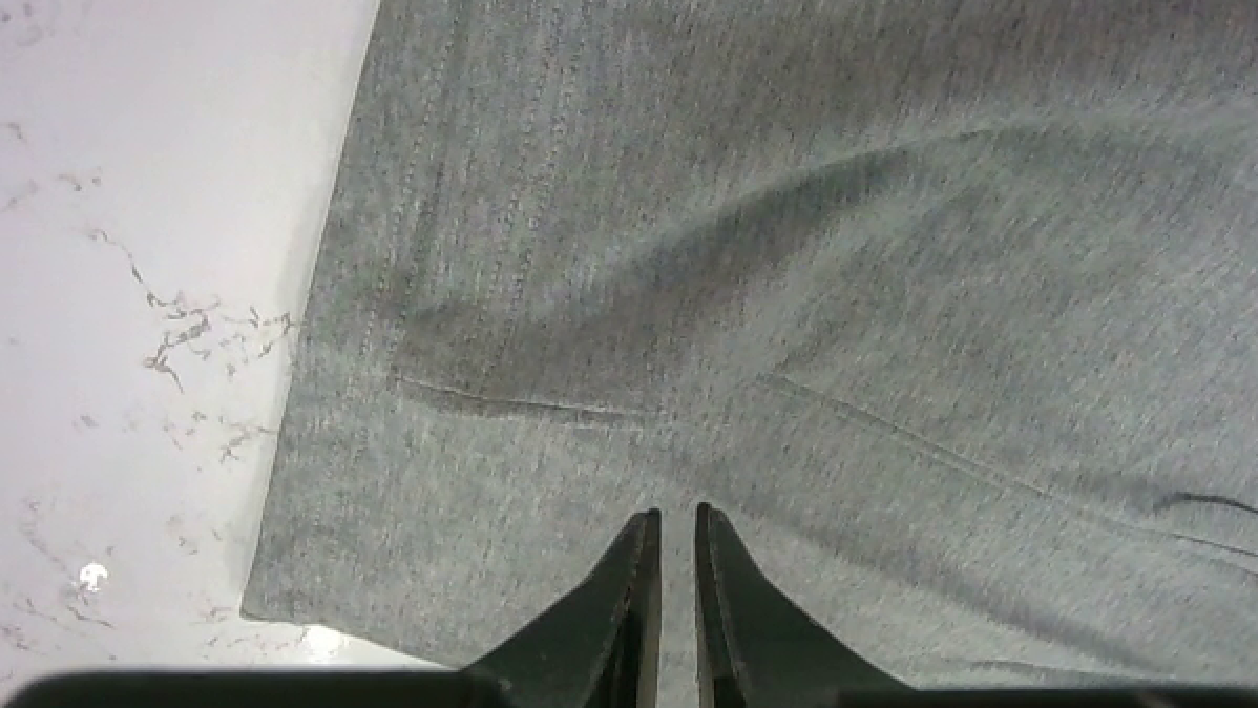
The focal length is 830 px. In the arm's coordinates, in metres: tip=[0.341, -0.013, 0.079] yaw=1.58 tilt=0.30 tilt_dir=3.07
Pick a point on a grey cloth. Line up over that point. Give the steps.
Grey cloth: pixel (912, 240)
Going straight down, the gripper lands at: (670, 366)
Error right in the image: about 0.056 m
Error up in the image: about 0.028 m
Image right, in the arm's axes = (cos(yaw), sin(yaw)) = (cos(1.58), sin(1.58)) = (-0.009, 1.000)
Image up, in the arm's axes = (-sin(yaw), cos(yaw)) = (-1.000, -0.009)
Move = error right * image right + error up * image up = 0.056 * (-0.009, 1.000) + 0.028 * (-1.000, -0.009) = (-0.029, 0.056) m
Goal = tip + move = (0.341, -0.013) + (-0.029, 0.056) = (0.312, 0.043) m
Length of the move = sqrt((-0.029)^2 + 0.056^2) = 0.063 m
Lined up already (within 0.02 m)? 0.063 >= 0.02, so no
